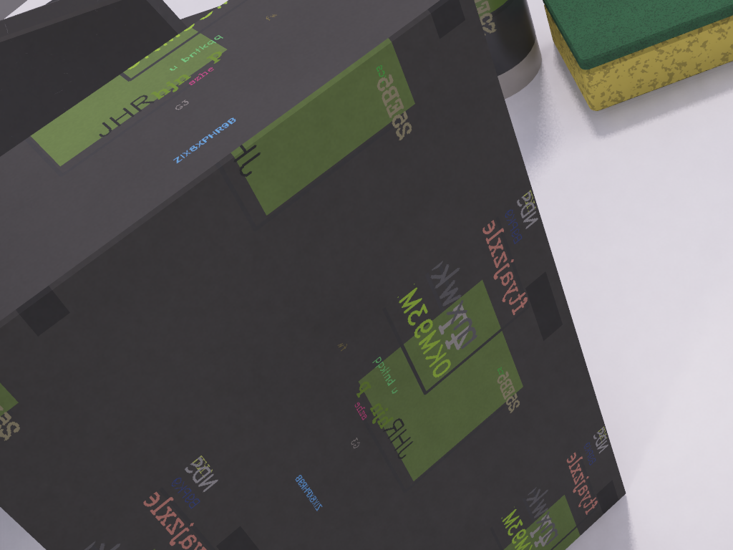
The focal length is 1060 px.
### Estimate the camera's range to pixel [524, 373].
30.3 cm

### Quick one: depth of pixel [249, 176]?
21.8 cm

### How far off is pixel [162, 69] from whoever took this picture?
24.7 cm

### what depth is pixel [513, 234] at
27.3 cm

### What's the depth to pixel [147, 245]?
21.2 cm

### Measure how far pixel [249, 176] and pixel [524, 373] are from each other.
11.9 cm

